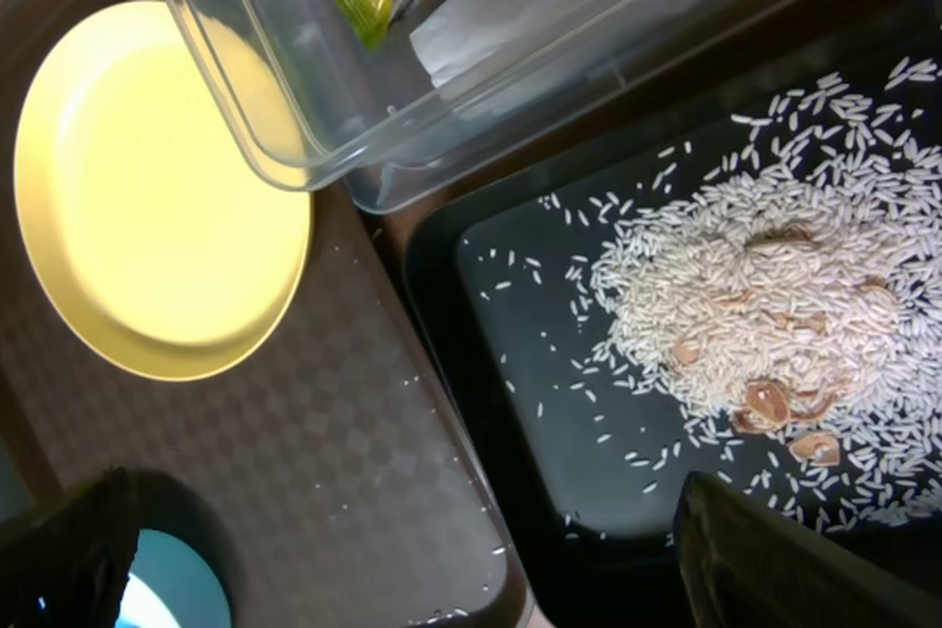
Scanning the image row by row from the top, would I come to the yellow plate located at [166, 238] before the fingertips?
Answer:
Yes.
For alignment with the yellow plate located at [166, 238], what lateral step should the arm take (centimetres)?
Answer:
About 12.7 centimetres left.
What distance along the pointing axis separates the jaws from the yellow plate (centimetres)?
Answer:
About 22.1 centimetres.
